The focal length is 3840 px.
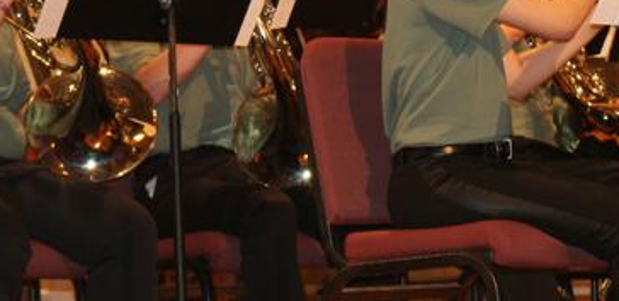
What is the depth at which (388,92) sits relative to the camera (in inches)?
284

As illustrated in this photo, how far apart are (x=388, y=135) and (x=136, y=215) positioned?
0.65m

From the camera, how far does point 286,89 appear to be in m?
8.31

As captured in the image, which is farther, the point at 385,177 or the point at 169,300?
the point at 169,300

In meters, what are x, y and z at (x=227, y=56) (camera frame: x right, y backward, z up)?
(-0.19, -8.97, 0.22)

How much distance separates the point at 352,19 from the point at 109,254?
127 cm

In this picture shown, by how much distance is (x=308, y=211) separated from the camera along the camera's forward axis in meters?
8.52

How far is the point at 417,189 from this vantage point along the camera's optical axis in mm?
7037

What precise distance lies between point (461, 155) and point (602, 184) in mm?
294

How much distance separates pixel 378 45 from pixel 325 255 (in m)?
0.76

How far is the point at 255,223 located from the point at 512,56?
0.82 meters

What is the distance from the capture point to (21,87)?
27.0ft

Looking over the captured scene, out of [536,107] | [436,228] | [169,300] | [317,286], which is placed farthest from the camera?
[317,286]

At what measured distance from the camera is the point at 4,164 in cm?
786

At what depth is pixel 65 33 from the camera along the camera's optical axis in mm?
6930

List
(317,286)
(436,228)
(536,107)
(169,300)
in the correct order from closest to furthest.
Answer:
(436,228)
(536,107)
(169,300)
(317,286)

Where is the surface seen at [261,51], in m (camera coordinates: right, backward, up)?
(-0.11, -8.44, 0.22)

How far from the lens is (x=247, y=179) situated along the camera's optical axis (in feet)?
27.6

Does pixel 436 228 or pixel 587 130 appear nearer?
pixel 436 228

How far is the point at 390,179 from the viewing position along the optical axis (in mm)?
7254

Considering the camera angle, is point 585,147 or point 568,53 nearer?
point 568,53

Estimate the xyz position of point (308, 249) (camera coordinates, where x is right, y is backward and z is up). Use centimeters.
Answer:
(0, -845, -22)

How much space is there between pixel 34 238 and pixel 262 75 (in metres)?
0.99
